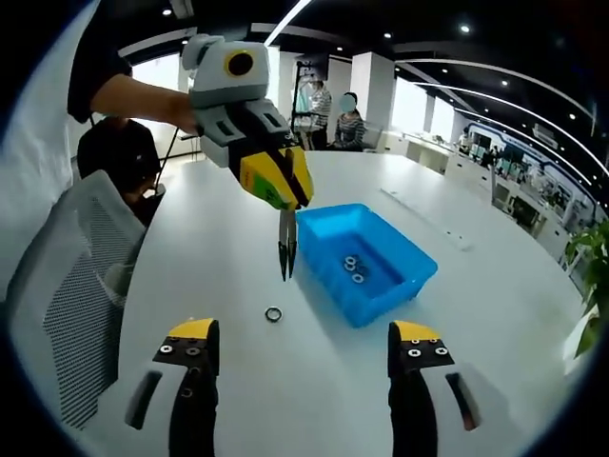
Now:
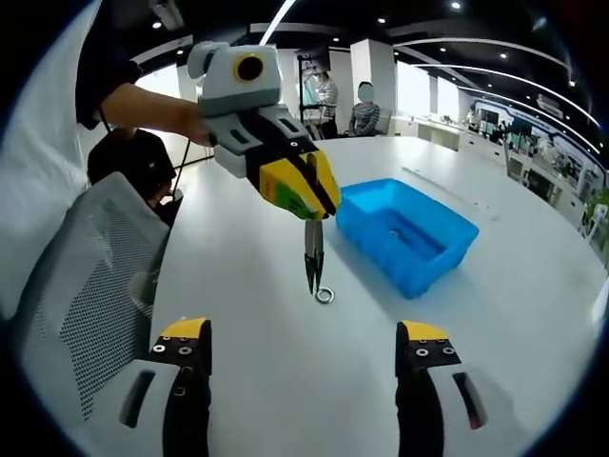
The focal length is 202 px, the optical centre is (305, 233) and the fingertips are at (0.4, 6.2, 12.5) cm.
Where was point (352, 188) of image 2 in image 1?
[314, 213]
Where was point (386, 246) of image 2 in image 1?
[337, 275]
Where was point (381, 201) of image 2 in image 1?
[345, 225]
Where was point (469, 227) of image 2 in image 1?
[429, 262]
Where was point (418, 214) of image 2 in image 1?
[381, 242]
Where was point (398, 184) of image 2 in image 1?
[365, 210]
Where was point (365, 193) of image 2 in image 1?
[328, 218]
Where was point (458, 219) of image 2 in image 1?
[419, 253]
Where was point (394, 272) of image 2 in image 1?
[343, 301]
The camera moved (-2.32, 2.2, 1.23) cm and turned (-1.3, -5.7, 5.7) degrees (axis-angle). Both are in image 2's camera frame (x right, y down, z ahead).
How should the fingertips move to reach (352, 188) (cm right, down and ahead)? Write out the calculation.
In image 1: (314, 213)
Lens distortion: too large to triangulate
Depth ≈ 26.9 cm
Right of the camera ≈ 6.4 cm
Down from the camera ≈ -6.1 cm
From the fingertips = (right, down, depth) − fingertips = (6.4, -6.1, 26.9) − (0.4, 6.2, 12.5) = (6.0, -12.3, 14.4) cm
If I closed now, would that point be between the fingertips? no
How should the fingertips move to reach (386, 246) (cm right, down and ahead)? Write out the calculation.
In image 1: (337, 275)
Lens distortion: too large to triangulate
Depth ≈ 18.8 cm
Right of the camera ≈ 8.0 cm
Down from the camera ≈ 1.3 cm
From the fingertips = (right, down, depth) − fingertips = (8.0, 1.3, 18.8) − (0.4, 6.2, 12.5) = (7.6, -4.9, 6.3) cm
If I closed now, would that point be between the fingertips? no
